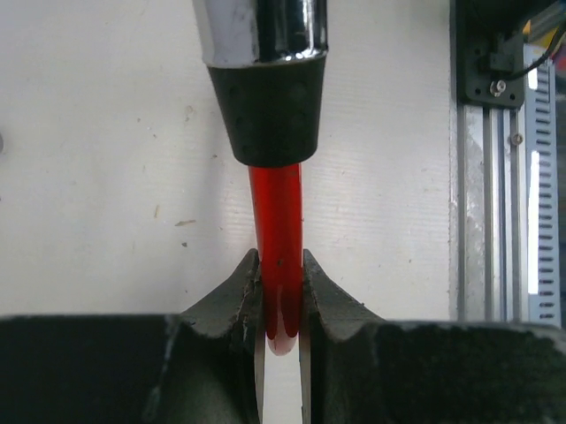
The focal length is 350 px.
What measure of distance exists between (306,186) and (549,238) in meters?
0.256

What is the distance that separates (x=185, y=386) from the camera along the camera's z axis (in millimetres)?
40

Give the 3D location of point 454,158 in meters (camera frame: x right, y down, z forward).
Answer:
(0.160, -0.053, 0.323)

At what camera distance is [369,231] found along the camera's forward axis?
0.297 meters

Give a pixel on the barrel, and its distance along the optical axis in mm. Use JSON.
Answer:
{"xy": [265, 88], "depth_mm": 65}

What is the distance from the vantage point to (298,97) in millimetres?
68

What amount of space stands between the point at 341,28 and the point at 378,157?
11.9 cm

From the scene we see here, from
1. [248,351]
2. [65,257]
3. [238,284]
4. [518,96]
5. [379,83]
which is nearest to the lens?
[248,351]

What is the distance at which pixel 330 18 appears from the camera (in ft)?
0.996

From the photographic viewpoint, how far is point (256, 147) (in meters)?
0.074

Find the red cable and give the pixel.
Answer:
(276, 207)

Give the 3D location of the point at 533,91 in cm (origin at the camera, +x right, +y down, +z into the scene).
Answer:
(25.5, -12.6, 34.9)

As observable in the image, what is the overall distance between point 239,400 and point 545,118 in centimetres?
41.8

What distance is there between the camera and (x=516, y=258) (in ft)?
1.085

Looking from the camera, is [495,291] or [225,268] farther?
[495,291]

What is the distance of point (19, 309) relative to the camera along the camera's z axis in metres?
0.236

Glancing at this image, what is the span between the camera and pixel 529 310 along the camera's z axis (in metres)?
0.329

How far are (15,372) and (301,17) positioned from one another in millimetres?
64

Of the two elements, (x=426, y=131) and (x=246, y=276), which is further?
(x=426, y=131)
